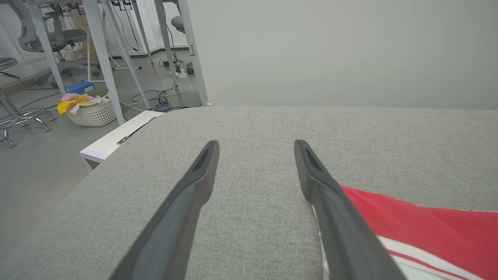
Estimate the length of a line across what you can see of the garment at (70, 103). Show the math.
Real span ≈ 16.7 cm
Endpoints: (58, 110), (84, 96)
Apparent span = √((84 - 58)² + (110 - 96)²) = 30 px
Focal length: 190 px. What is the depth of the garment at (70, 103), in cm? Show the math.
Distance = focal length · real span / apparent span = 190 · 16.7 / 30 = 105.8 cm
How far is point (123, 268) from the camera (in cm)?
4.9
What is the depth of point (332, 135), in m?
0.314
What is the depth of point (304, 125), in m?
0.347
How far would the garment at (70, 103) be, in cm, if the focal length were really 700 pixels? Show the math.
Distance = focal length · real span / apparent span = 700 · 16.7 / 30 = 389.7 cm
